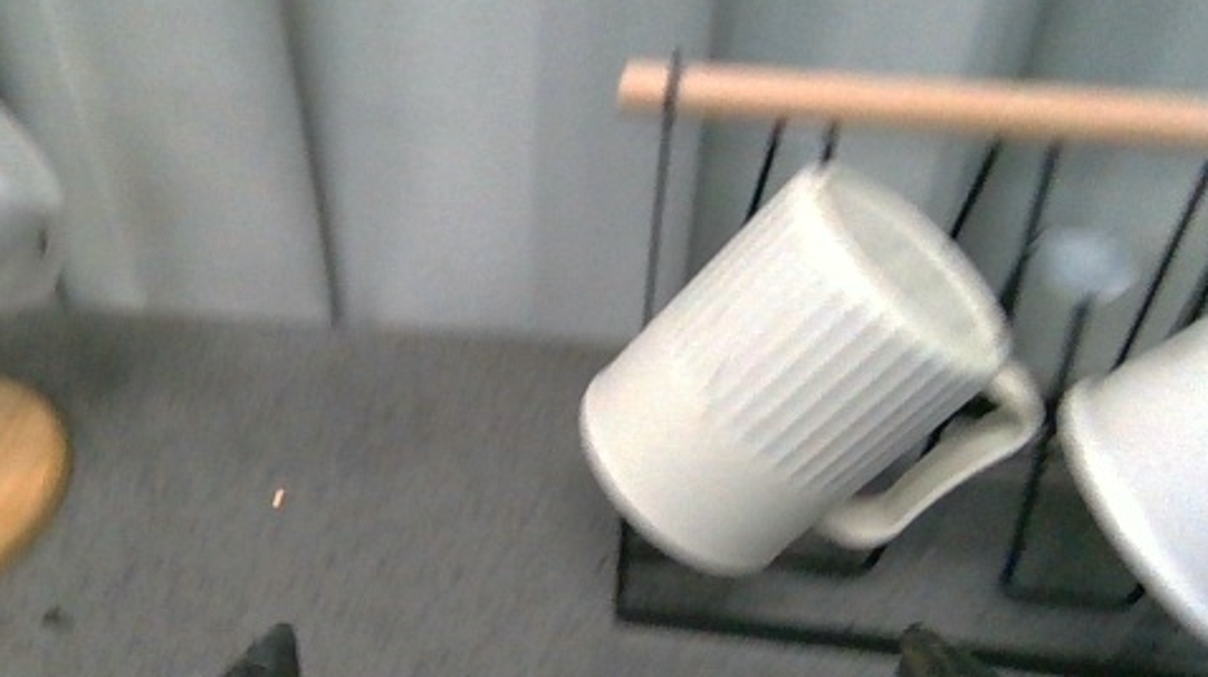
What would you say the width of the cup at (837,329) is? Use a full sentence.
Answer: The span of the cup at (837,329) from edge to edge is 11.8 centimeters.
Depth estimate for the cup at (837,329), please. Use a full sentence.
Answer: The cup at (837,329) has a depth from the camera of 24.5 centimeters.
